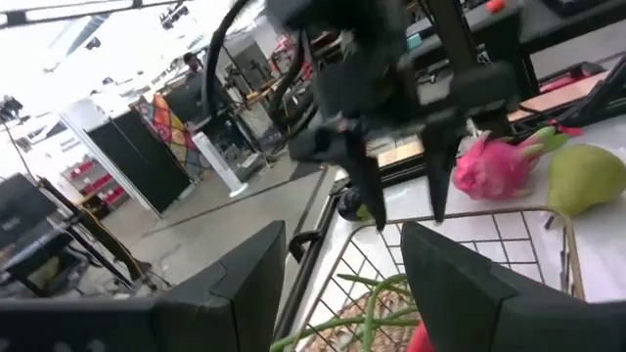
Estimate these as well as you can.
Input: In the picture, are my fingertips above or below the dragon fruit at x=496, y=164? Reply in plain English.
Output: The fingertips appear below the dragon fruit at x=496, y=164 in the picture.
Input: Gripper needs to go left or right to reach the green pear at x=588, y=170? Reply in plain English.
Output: Going by the photo, right.
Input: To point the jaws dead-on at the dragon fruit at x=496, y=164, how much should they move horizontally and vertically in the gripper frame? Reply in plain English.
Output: Go 250 millimetres right and 81 millimetres down.
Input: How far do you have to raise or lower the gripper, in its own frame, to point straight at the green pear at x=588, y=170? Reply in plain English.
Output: Move the gripper 61 millimetres down.
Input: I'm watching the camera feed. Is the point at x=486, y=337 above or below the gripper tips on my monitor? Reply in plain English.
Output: The point at x=486, y=337 appears below the gripper tips in the picture.
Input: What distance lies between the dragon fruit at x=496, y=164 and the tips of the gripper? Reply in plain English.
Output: About 430 millimetres.
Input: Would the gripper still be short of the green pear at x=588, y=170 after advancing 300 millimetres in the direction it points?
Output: Nope
